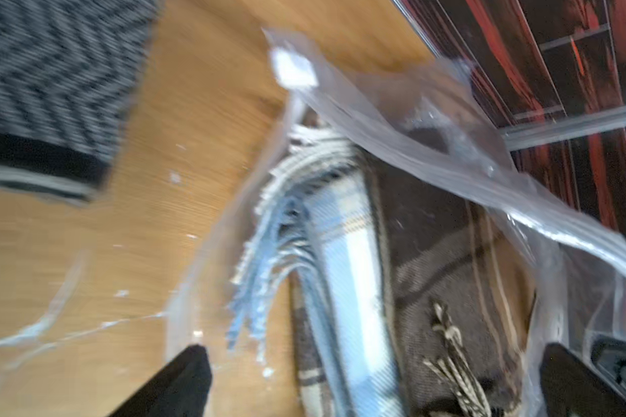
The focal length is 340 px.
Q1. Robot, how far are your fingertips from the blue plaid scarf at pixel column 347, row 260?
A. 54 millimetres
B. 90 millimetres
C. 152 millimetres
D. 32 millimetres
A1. C

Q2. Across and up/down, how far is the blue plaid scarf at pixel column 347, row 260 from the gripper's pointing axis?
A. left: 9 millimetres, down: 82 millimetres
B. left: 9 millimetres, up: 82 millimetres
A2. A

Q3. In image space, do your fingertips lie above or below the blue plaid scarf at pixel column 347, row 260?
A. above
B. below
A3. B

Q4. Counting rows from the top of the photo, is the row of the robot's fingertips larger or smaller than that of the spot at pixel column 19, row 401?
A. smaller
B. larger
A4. A

